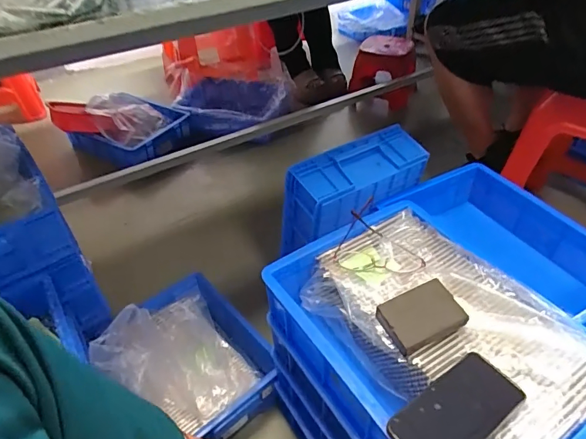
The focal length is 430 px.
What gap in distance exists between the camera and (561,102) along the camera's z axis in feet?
3.052

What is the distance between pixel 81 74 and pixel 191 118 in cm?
58.4

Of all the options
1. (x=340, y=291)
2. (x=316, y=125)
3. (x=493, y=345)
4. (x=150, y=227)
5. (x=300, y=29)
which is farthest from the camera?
(x=300, y=29)

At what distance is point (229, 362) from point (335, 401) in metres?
0.301

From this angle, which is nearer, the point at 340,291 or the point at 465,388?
the point at 465,388

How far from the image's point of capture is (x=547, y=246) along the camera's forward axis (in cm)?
91.1

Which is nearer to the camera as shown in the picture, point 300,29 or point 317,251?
point 317,251

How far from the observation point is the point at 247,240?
1301mm

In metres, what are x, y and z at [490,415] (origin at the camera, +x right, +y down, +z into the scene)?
(0.216, 0.214, 0.473)

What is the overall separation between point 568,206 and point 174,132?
1.394 metres

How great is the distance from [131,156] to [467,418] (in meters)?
1.273

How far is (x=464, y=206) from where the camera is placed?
1.034 m

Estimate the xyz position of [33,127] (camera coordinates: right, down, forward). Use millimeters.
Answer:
(-989, -353, 1649)

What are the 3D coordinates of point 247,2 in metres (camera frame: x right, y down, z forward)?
(-0.060, -0.286, 0.568)

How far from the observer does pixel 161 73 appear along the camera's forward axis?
5.882 feet

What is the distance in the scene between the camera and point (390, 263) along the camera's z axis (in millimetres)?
656

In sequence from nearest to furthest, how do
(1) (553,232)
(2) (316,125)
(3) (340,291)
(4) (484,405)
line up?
(4) (484,405)
(3) (340,291)
(1) (553,232)
(2) (316,125)

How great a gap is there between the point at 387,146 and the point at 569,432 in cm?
59.4

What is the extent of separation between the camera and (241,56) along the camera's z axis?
67.64 inches

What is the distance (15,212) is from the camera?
75.9 centimetres

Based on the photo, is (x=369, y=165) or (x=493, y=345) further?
(x=369, y=165)

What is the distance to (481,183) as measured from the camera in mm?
999

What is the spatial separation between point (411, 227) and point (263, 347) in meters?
0.443
